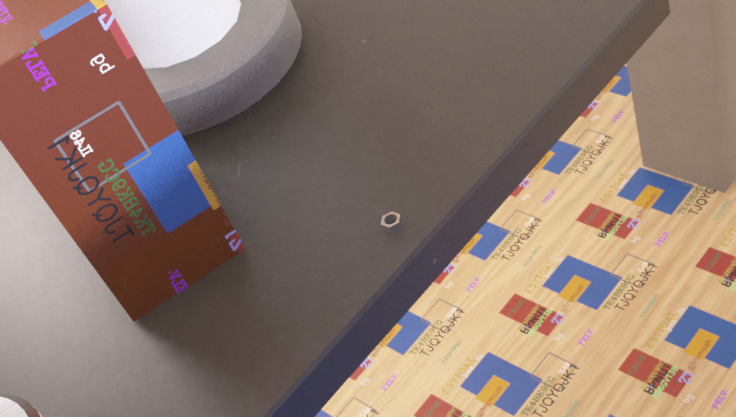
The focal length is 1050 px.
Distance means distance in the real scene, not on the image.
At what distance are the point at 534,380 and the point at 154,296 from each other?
2.766 ft

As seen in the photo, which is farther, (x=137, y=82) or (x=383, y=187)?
(x=383, y=187)

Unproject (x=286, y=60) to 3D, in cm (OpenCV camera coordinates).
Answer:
(-5.0, -9.1, 64.5)

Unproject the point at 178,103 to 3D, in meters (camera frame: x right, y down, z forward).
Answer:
(-0.111, -0.061, 0.616)

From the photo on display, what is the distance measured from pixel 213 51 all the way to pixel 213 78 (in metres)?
0.024

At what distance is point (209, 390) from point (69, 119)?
5.54 inches

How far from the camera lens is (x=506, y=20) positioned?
623 millimetres

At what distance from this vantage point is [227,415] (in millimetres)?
480

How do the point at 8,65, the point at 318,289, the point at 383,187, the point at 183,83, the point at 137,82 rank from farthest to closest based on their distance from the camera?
the point at 183,83, the point at 383,187, the point at 318,289, the point at 137,82, the point at 8,65

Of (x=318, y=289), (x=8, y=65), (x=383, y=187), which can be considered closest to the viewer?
(x=8, y=65)

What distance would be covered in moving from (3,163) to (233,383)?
27.5 centimetres

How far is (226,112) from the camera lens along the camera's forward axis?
2.058 ft

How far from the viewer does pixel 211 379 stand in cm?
49.8

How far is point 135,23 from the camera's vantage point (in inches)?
24.07

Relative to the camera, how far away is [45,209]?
62.9cm

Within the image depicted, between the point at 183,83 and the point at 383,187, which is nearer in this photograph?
the point at 383,187

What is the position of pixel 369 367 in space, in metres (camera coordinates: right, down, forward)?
(0.002, 0.210, 1.392)

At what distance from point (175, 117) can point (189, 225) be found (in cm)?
11.8

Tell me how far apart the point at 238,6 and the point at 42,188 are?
8.80 inches

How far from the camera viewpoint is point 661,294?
133.3 centimetres

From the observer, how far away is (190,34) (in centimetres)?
62.2

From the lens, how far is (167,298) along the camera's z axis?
0.543 meters
